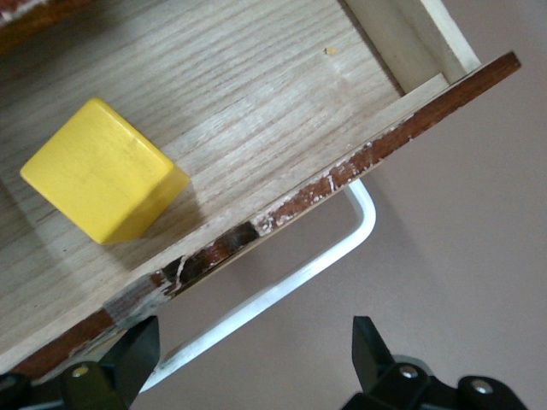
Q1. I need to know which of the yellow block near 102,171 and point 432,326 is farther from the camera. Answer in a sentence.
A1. Between the yellow block near 102,171 and point 432,326, the more distant from the lens is point 432,326.

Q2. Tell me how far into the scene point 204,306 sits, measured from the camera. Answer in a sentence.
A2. The camera sees point 204,306 at a depth of 311 mm.

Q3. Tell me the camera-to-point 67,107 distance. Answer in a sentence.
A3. The z-distance from the camera to point 67,107 is 195 mm.

